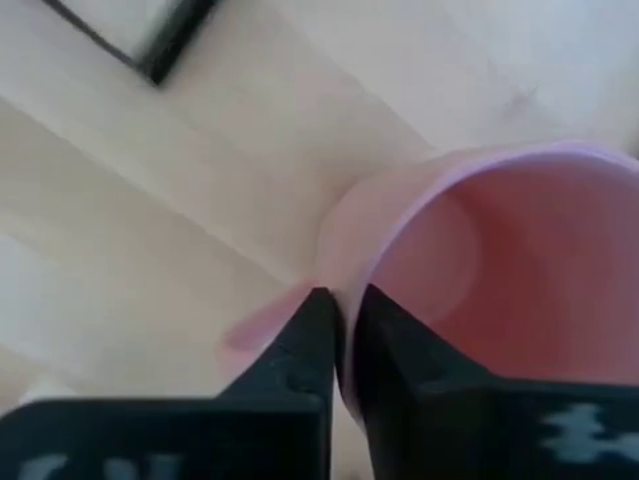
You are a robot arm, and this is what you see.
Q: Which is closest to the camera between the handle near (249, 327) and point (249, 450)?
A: point (249, 450)
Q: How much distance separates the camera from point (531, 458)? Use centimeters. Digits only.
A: 3.8
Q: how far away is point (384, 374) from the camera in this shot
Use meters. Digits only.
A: 0.073
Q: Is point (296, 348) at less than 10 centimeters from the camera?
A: Yes
